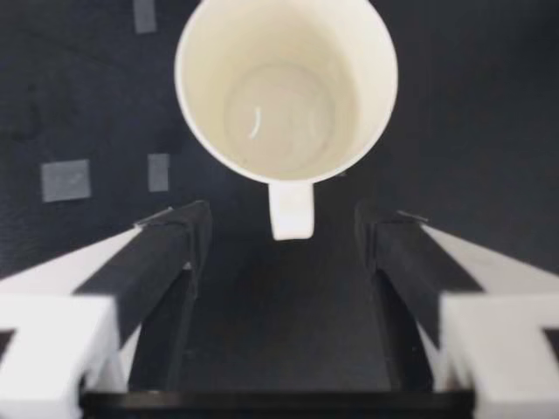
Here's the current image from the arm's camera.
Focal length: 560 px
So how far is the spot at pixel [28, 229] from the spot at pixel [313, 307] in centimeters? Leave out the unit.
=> 14.7
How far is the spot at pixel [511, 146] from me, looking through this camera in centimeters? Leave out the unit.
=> 28.6
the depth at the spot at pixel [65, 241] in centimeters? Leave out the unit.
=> 27.6
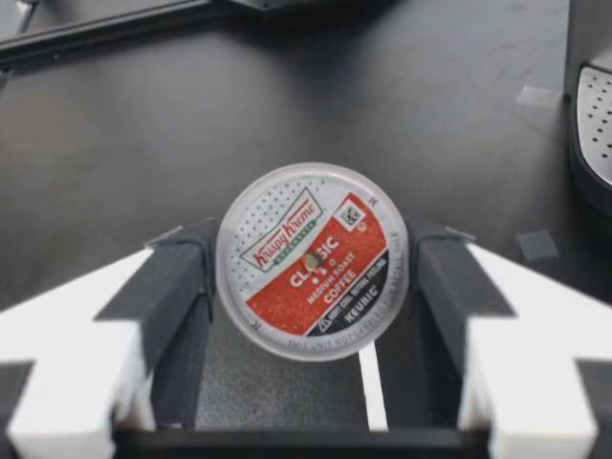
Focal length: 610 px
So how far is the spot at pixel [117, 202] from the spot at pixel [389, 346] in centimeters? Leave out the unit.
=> 23.1
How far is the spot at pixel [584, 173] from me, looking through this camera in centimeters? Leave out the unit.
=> 34.7
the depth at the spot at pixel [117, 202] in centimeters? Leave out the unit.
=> 44.2
